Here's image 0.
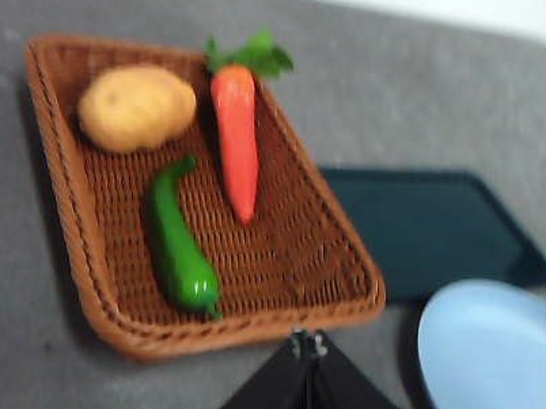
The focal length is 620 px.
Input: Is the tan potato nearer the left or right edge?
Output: left
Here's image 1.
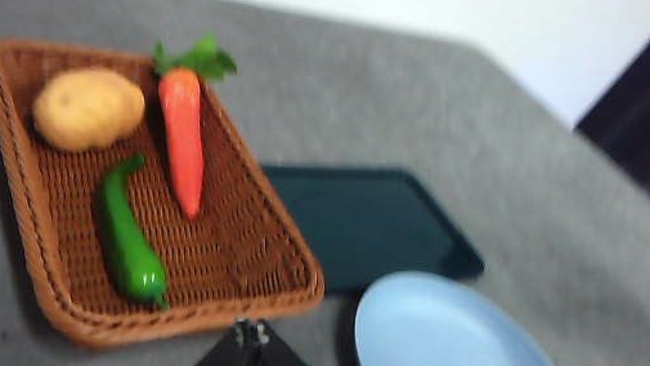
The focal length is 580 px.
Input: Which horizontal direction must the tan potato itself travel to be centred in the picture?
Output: right
